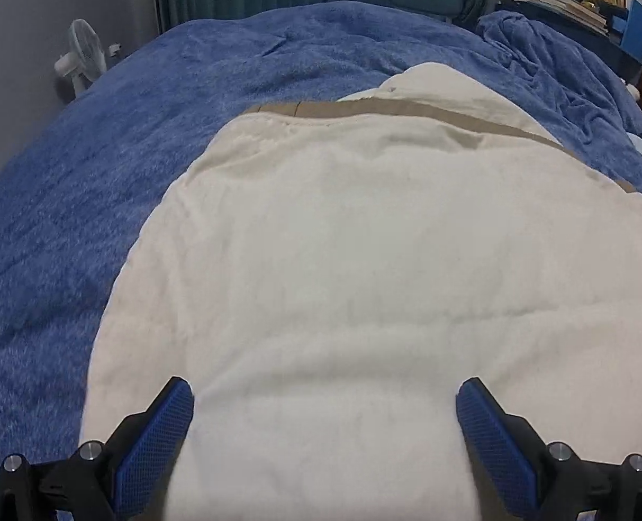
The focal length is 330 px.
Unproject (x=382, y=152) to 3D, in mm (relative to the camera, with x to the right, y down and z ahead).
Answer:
(34, -61, 174)

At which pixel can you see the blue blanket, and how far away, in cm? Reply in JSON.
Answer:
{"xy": [65, 203], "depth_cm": 26.9}

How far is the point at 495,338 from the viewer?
0.361ft

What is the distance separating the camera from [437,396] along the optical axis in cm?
10.0

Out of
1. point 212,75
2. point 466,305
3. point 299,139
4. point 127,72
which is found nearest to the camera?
point 466,305

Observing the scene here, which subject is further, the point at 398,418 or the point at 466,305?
the point at 466,305

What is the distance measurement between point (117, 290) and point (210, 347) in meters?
0.064

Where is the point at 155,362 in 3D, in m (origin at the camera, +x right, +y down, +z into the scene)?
(-0.066, 0.039, 0.113)

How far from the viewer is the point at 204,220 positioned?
15.5 cm

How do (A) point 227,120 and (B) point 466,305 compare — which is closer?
(B) point 466,305

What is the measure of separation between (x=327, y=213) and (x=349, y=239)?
19 millimetres

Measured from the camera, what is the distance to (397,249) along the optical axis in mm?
133

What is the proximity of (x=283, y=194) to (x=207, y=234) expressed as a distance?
4.2 cm

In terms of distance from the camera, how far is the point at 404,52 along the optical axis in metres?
0.555

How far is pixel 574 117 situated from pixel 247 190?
2.672 ft

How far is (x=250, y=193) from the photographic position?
164 millimetres

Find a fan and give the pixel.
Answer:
(83, 57)

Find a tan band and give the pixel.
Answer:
[435,110]

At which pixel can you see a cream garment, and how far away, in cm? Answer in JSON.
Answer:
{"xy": [372, 288], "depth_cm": 12.4}

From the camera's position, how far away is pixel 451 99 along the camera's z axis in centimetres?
23.7

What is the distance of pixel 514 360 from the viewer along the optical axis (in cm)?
10.4
